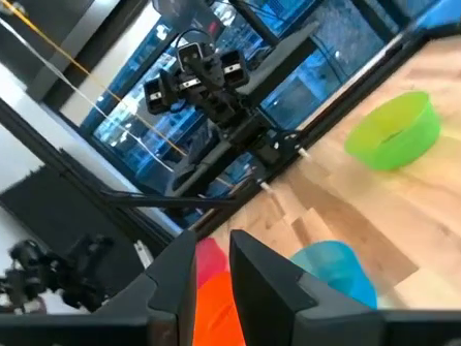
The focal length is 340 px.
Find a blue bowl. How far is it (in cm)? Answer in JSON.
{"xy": [327, 258], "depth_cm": 35.7}
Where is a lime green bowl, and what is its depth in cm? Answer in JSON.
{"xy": [396, 119], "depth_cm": 47.8}
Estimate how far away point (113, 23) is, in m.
3.403
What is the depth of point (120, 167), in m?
3.844
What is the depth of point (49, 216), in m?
3.189
